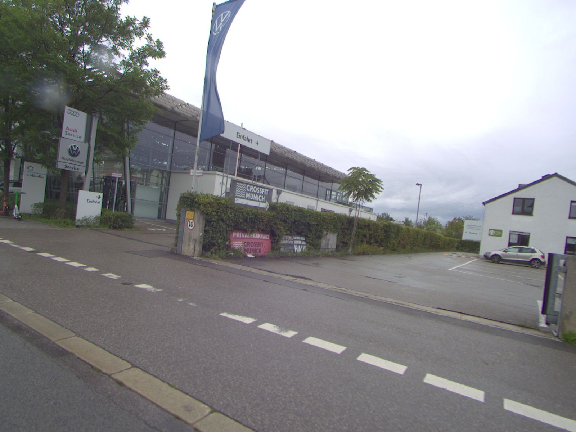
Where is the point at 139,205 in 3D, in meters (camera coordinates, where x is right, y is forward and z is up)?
(-9.51, 22.40, 0.67)

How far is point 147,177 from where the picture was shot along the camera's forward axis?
83.0ft

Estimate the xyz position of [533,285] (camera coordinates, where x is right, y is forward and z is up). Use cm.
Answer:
(1043, 1543, -287)

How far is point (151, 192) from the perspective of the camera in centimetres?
2307

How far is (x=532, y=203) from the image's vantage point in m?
34.8

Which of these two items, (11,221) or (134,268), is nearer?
(134,268)

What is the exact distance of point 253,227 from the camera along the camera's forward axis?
467 inches

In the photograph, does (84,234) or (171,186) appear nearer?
(84,234)

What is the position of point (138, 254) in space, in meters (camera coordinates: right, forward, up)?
(-4.02, 9.41, -1.00)

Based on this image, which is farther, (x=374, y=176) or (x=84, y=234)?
(x=374, y=176)

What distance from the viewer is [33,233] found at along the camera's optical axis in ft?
38.4

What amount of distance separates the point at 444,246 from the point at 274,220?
37.5 metres

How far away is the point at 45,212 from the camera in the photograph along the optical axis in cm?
1619

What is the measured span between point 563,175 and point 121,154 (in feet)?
106

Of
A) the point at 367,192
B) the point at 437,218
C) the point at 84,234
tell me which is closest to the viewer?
the point at 84,234

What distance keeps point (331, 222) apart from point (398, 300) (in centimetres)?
1005

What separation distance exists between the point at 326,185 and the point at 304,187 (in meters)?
3.41

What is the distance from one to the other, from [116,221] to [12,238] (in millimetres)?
5639

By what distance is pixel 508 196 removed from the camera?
31152 mm

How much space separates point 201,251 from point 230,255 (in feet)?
3.45

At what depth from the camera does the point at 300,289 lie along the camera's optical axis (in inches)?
275

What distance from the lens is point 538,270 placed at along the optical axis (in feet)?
80.1

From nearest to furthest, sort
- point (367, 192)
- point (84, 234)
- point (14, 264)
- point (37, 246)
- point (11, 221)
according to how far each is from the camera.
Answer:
point (14, 264)
point (37, 246)
point (84, 234)
point (11, 221)
point (367, 192)
